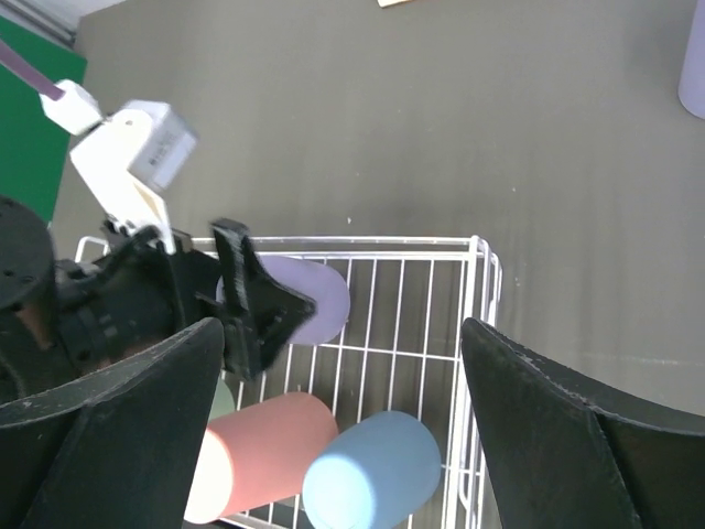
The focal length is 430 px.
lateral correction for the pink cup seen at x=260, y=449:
Left.
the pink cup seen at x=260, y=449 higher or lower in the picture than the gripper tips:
Lower.
